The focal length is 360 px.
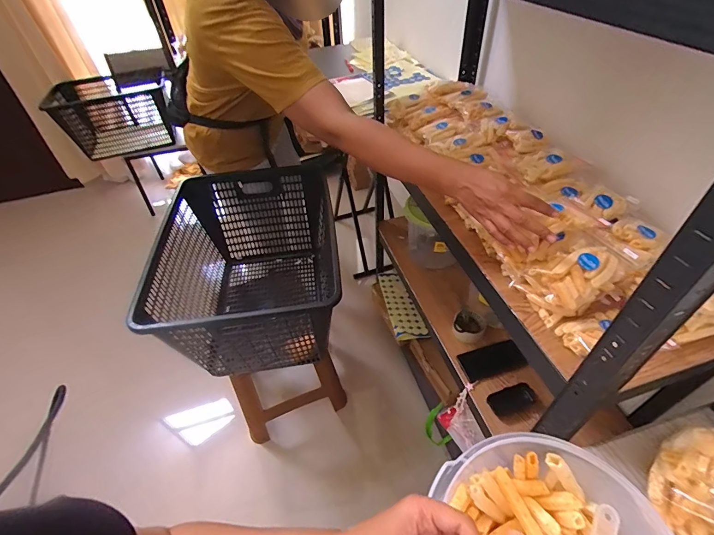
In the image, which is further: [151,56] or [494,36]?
[151,56]

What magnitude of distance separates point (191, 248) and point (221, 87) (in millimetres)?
453

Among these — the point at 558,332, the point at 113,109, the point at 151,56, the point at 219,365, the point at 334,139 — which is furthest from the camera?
the point at 151,56

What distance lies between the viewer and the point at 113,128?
1950 mm

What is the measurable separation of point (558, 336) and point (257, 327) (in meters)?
0.569

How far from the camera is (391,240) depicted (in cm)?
139.3

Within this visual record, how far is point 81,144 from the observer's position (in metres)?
2.006

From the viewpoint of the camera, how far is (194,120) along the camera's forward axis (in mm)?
1026

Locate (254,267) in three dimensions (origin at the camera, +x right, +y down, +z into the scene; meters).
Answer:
(-0.372, -0.001, 1.317)

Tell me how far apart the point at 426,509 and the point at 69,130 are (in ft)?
8.191

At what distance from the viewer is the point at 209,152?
1.099 metres

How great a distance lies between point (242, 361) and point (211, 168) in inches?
24.68

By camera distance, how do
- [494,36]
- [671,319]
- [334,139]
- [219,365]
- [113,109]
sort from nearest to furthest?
[671,319]
[334,139]
[219,365]
[494,36]
[113,109]

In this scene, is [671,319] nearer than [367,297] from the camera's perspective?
Yes

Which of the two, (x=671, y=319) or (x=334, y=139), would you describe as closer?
(x=671, y=319)

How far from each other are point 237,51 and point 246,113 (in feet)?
1.001

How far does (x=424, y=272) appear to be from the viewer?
3.983 ft

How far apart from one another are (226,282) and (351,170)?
4.946 ft

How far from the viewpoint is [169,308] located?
2.877 feet

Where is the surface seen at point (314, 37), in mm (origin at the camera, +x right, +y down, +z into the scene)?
(-278, -1516, 2385)

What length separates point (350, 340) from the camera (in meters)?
2.167

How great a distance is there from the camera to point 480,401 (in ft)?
2.912

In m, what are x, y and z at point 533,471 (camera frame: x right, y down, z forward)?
(0.191, 0.222, 0.393)
